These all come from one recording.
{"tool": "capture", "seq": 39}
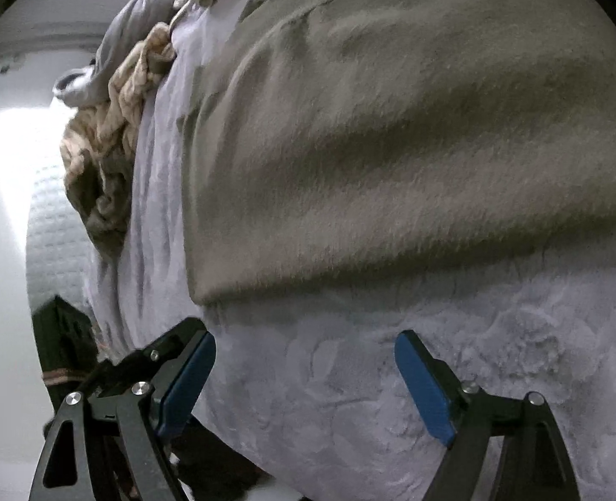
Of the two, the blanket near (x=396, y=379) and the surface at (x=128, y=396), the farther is the blanket near (x=396, y=379).
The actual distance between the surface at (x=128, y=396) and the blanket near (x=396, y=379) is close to 0.103 meters.
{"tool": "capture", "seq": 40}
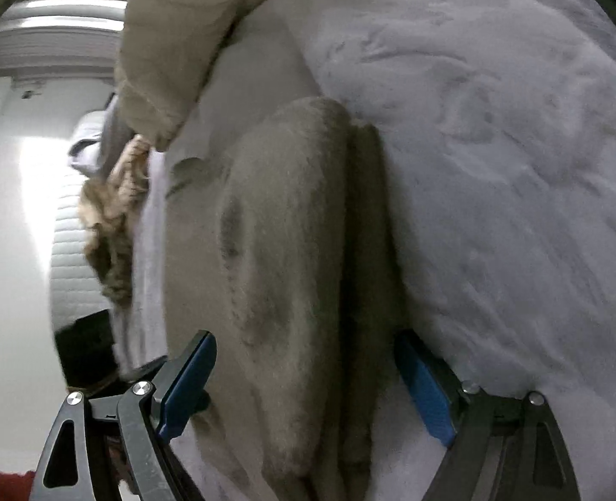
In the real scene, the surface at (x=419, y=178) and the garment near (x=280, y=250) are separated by 0.054 meters, point to point.
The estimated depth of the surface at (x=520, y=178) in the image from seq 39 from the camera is 0.066 meters.
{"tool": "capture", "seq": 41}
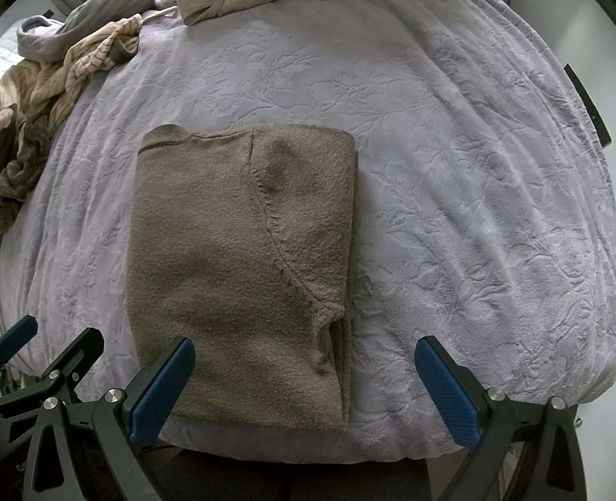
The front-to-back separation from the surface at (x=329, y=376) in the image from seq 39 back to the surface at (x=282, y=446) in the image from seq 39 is 0.029 meters.
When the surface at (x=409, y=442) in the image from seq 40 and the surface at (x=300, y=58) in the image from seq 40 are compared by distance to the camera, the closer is the surface at (x=409, y=442) in the image from seq 40.
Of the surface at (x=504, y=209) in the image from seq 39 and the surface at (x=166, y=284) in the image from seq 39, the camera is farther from the surface at (x=166, y=284) in the image from seq 39.
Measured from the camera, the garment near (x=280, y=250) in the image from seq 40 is 0.090 meters away.
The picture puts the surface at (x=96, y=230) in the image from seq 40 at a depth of 0.661 meters.
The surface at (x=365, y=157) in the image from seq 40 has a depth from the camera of 0.092 meters.
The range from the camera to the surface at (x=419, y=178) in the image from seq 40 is 0.082 meters.
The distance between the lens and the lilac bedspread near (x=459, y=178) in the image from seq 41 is 0.216 meters.
